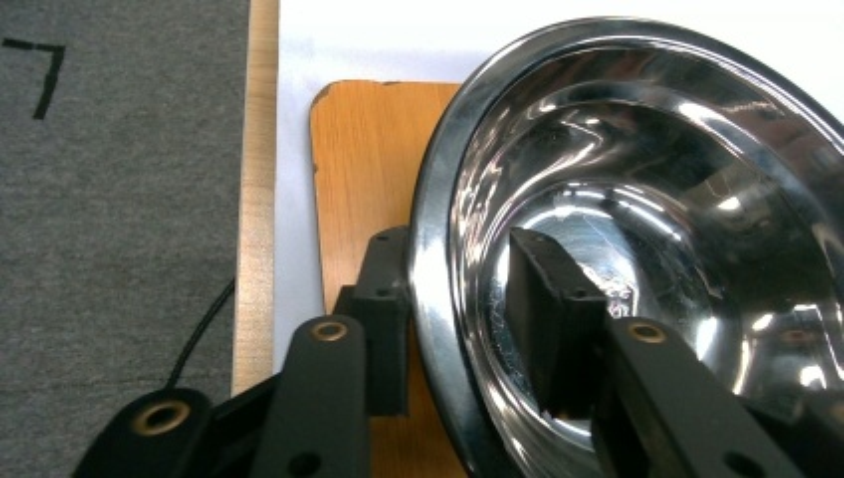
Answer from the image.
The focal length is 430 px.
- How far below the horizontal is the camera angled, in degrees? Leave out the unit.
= 67
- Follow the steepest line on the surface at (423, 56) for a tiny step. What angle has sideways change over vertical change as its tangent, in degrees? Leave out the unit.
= 90
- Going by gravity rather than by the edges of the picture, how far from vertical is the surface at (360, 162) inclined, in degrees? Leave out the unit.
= 89
